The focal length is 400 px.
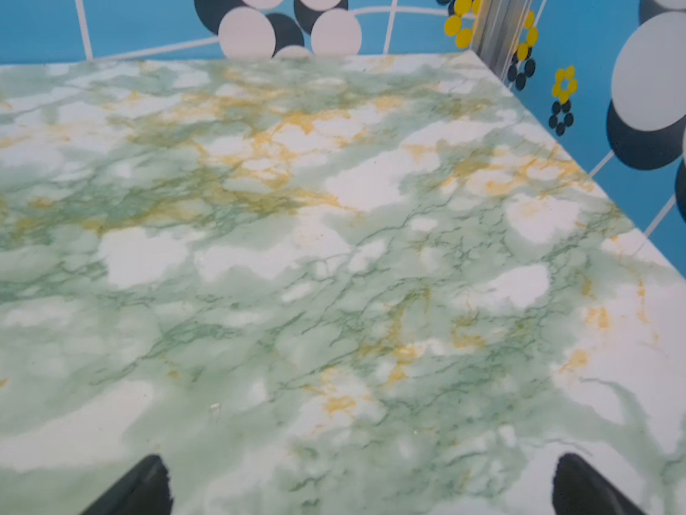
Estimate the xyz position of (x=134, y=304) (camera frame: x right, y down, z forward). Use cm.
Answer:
(-10.2, 2.1, 20.2)

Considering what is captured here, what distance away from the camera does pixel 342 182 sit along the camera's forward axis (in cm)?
27.3

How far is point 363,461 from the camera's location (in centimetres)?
16.3

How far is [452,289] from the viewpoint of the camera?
221 mm

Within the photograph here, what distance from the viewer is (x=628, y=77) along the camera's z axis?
31.0 cm

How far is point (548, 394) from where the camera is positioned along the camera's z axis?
0.610 ft

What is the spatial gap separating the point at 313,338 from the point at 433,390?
6.0 centimetres

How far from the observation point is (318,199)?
260mm

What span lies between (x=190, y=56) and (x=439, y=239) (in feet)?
1.05

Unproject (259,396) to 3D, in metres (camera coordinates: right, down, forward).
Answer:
(-0.035, 0.056, 0.176)

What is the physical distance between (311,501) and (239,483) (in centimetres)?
2.8

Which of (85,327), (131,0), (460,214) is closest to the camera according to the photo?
(85,327)

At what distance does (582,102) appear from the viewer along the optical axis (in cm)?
35.4

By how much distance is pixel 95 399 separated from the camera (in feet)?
0.56

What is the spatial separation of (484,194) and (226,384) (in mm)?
201

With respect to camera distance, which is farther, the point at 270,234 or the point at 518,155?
the point at 518,155

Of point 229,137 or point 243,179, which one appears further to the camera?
point 229,137

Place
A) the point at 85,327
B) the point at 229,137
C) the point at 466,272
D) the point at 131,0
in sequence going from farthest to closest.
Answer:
the point at 131,0
the point at 229,137
the point at 466,272
the point at 85,327

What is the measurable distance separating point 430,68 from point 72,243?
1.134 feet

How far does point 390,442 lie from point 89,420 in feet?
0.40

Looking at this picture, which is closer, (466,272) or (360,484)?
(360,484)

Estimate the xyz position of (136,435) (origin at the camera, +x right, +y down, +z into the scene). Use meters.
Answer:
(-0.082, 0.066, 0.164)

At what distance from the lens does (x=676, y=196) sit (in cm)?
28.6
